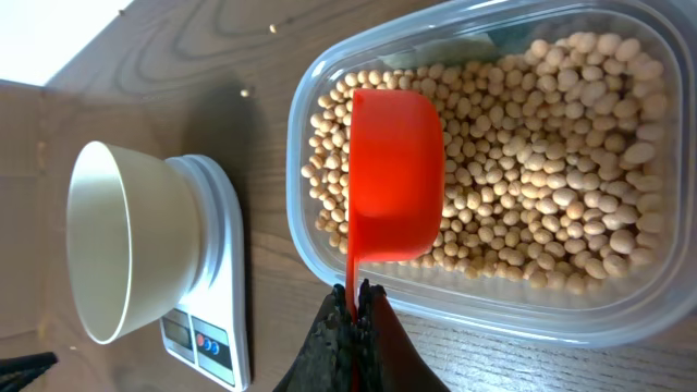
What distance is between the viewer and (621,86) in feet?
0.37

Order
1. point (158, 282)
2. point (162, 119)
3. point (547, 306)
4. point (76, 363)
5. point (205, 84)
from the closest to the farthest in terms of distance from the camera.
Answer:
point (547, 306)
point (158, 282)
point (205, 84)
point (162, 119)
point (76, 363)

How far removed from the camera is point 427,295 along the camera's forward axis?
0.14m

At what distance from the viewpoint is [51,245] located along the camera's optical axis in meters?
0.81

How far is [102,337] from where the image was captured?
292 millimetres

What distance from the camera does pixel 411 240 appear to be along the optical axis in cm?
9.7

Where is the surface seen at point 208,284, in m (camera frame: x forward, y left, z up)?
(0.322, 0.125, -0.083)

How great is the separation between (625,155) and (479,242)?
0.06 m

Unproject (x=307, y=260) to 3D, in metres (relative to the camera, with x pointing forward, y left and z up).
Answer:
(0.175, 0.019, -0.033)

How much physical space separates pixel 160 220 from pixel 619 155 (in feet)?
0.90

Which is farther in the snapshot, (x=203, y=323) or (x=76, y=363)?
(x=76, y=363)

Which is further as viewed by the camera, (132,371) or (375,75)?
(132,371)

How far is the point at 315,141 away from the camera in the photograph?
183 mm

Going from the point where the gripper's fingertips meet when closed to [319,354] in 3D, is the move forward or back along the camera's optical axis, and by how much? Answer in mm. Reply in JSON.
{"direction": "back", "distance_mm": 27}

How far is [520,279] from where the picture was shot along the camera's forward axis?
127 mm

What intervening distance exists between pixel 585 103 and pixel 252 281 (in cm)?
28.8

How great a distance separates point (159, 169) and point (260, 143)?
0.09 meters

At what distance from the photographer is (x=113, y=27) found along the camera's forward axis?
550mm

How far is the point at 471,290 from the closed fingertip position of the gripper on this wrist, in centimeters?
6.3

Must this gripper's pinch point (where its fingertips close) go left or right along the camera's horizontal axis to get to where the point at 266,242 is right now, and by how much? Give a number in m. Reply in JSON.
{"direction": "left", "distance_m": 0.069}

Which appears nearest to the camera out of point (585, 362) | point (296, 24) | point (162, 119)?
point (585, 362)

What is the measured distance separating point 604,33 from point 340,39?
17.9 centimetres

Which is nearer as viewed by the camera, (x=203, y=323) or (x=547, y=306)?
(x=547, y=306)

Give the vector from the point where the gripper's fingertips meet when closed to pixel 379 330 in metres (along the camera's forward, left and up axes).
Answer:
(-0.026, -0.007, 0.008)

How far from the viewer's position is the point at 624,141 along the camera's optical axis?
11.3 centimetres

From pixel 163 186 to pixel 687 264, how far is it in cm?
30.1

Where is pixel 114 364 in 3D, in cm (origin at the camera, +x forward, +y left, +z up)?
(55.9, 36.8, -27.2)
